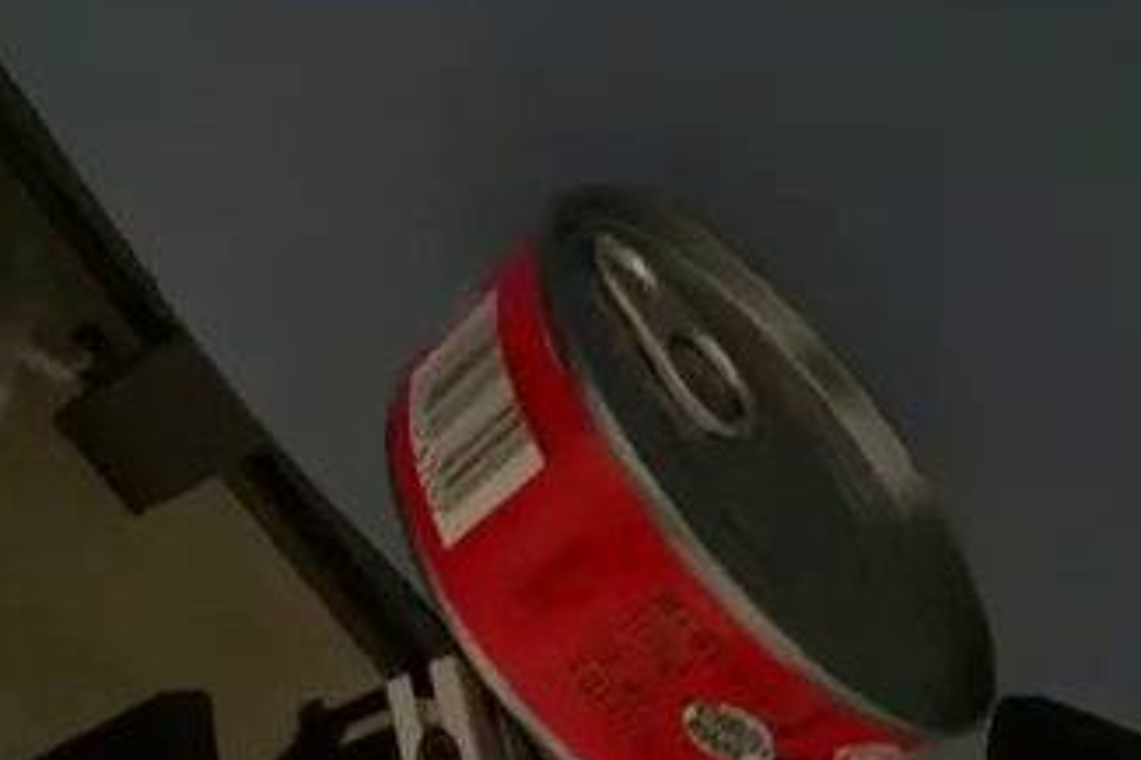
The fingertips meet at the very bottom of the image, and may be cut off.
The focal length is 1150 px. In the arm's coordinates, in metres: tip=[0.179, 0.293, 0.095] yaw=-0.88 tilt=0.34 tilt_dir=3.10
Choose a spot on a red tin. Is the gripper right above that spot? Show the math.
Red tin: at (680, 537)
Going straight down, the gripper lands at: (637, 639)
Gap right in the picture ≈ 0.003 m
Gap up in the picture ≈ 0.012 m
Picture right, in the arm's axes = (cos(yaw), sin(yaw)) = (cos(-0.88), sin(-0.88)) = (0.637, -0.771)
Picture up, in the arm's axes = (-sin(yaw), cos(yaw)) = (0.771, 0.637)
Move = gap right × picture right + gap up × picture up = 0.003 × (0.637, -0.771) + 0.012 × (0.771, 0.637) = (0.011, 0.005) m
New position = tip + move = (0.179, 0.293) + (0.011, 0.005) = (0.190, 0.298) m
Length of the move = √(0.011² + 0.005²) = 0.012 m
Lined up (within 0.02 m)? 0.012 < 0.02, so yes
